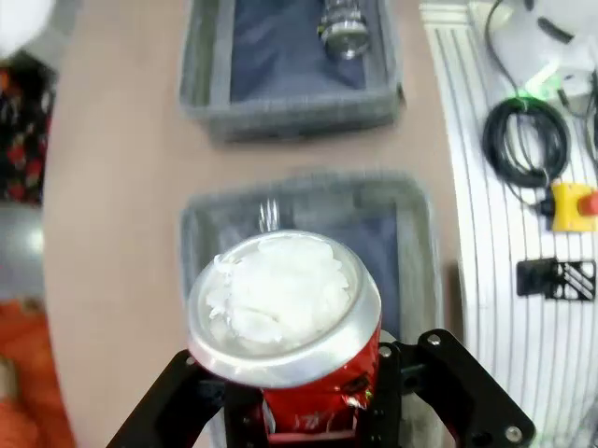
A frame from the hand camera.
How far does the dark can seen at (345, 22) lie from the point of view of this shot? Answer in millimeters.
317 millimeters
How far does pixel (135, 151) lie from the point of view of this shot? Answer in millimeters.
412 millimeters
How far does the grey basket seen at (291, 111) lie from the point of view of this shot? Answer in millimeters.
306 millimeters
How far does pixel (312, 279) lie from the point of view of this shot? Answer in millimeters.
85 millimeters
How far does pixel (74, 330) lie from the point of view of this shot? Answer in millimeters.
413 millimeters
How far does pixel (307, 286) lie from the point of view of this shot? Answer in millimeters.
84 millimeters
